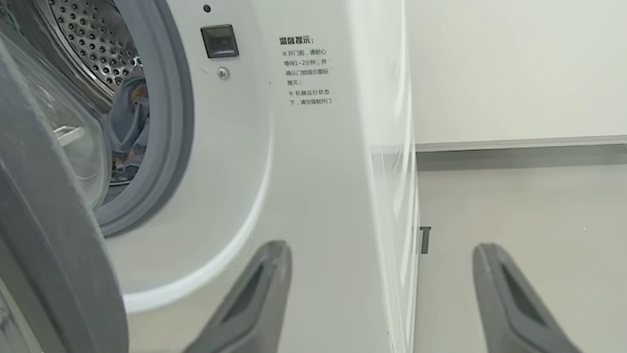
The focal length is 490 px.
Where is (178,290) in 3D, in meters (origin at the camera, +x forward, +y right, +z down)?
(0.440, -0.119, 0.102)

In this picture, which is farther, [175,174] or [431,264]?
[431,264]

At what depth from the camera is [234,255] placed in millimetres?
399

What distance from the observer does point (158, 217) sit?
420 millimetres

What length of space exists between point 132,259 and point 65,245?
26.4 cm

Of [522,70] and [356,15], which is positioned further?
[522,70]

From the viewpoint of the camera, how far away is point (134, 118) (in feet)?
1.737

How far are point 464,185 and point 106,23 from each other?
67.3 centimetres

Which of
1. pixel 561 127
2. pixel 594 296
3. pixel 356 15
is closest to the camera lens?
pixel 356 15

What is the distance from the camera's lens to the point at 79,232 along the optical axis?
20.4 cm

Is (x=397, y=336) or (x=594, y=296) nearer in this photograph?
(x=397, y=336)

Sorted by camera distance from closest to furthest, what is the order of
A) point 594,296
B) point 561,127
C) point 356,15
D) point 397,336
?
1. point 356,15
2. point 397,336
3. point 594,296
4. point 561,127

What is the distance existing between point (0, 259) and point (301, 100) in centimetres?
18.8

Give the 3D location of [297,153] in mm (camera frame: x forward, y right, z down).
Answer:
(342, -11, -15)

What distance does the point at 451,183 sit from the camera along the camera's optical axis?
0.979 metres

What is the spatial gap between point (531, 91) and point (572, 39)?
0.110 metres

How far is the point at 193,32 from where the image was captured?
1.093 ft

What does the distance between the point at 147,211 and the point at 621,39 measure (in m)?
0.823

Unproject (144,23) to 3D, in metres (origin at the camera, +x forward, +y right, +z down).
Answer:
(0.332, -0.108, -0.097)

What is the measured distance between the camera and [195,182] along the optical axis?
393mm

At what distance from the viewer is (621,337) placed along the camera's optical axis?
587mm

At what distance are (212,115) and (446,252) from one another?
0.549 meters

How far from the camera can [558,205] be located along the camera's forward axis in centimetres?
85.2
